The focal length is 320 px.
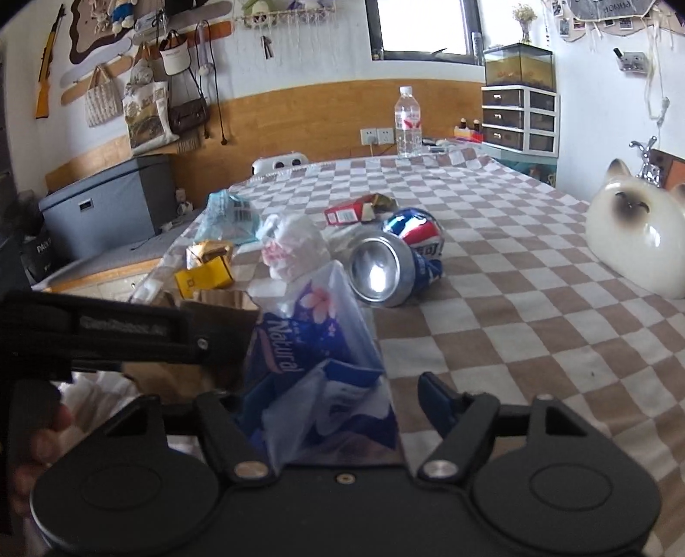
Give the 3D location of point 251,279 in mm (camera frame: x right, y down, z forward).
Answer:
(-97, 1, 332)

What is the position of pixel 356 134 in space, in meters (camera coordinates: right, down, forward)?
(0.072, -0.760, 1.577)

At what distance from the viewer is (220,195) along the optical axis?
43.7 cm

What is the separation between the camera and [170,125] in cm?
135.2

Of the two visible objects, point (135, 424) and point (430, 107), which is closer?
point (135, 424)

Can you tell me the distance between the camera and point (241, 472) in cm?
5.3

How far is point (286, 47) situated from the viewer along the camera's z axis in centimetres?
133.1

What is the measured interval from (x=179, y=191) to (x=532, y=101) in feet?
5.845

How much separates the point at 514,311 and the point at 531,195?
41.5 cm

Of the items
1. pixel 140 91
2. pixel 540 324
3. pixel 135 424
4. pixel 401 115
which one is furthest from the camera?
pixel 140 91

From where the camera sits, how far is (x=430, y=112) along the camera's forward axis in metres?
1.540

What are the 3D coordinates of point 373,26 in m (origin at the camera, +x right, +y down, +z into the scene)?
(0.152, -1.350, 1.322)

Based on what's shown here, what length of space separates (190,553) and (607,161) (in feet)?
4.534

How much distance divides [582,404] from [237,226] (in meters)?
0.441

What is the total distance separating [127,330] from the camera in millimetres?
101

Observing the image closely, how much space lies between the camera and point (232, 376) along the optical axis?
19.3cm

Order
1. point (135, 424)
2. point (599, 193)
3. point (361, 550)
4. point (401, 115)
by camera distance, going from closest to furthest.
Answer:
point (361, 550)
point (135, 424)
point (599, 193)
point (401, 115)

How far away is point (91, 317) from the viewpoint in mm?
91

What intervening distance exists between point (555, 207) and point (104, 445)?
0.615m

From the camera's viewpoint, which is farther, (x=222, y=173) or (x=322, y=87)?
(x=222, y=173)

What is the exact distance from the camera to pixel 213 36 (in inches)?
48.67

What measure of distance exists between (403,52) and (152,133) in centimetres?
138.6

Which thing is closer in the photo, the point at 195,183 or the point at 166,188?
the point at 166,188
